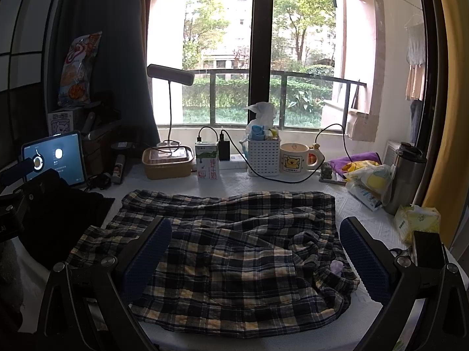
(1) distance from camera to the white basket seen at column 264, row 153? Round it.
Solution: 23in
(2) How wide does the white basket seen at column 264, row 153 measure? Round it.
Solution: 4in
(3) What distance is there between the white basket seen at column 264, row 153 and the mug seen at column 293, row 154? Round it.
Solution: 3in
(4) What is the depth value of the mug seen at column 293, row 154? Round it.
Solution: 23in
